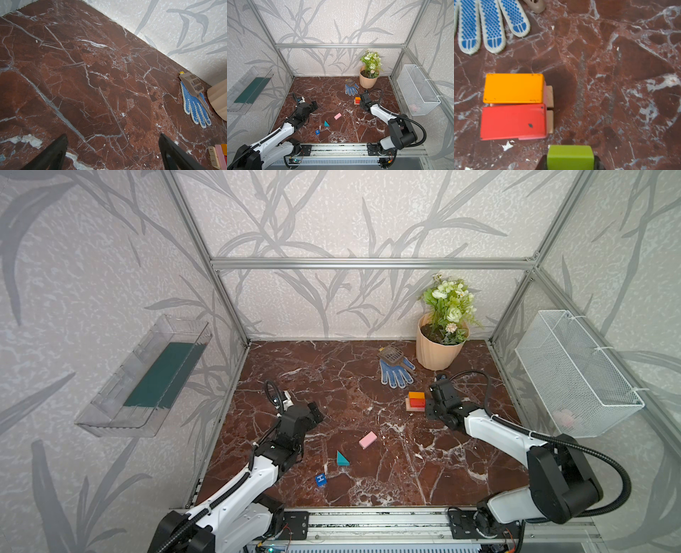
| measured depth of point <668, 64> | 19.1 cm |
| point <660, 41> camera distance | 19.9 cm |
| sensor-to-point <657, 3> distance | 21.6 cm |
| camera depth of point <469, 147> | 15.8 cm |
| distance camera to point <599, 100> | 17.6 cm |
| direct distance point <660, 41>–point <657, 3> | 6.7 cm |
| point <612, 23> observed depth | 20.4 cm |
